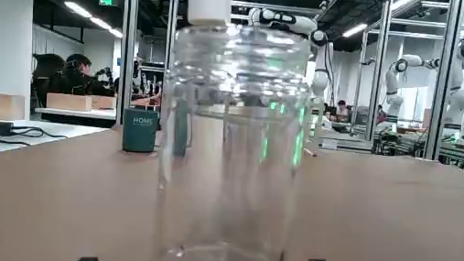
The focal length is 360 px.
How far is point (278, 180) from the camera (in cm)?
13.7
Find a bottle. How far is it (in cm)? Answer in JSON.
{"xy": [236, 96], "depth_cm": 12.4}
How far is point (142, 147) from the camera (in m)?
0.837
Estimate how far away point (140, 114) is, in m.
0.826
